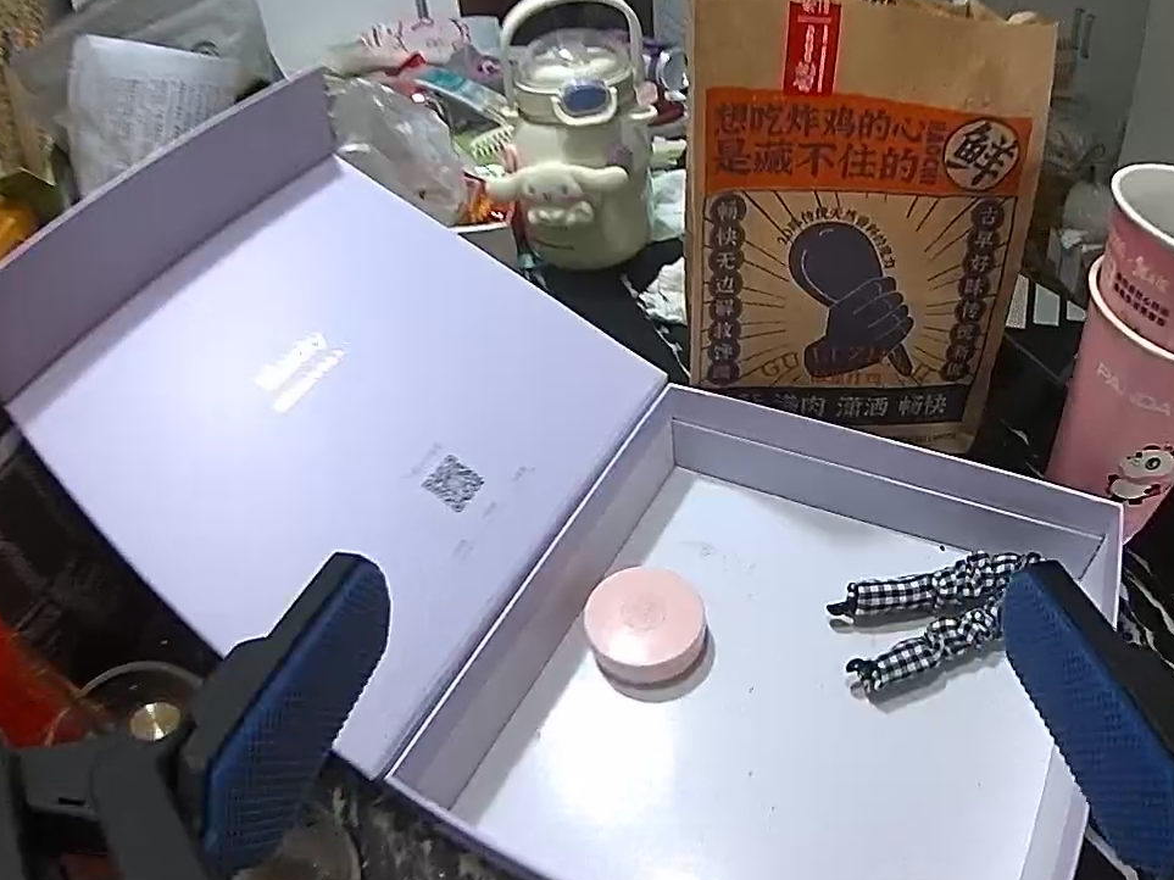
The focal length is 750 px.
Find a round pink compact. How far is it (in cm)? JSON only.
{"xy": [641, 617], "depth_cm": 29.4}
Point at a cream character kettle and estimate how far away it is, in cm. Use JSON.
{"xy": [580, 177], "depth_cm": 46.6}
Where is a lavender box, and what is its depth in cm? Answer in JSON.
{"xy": [262, 369], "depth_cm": 27.9}
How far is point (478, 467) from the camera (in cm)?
29.2
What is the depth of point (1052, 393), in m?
0.422
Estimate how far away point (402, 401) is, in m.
0.296
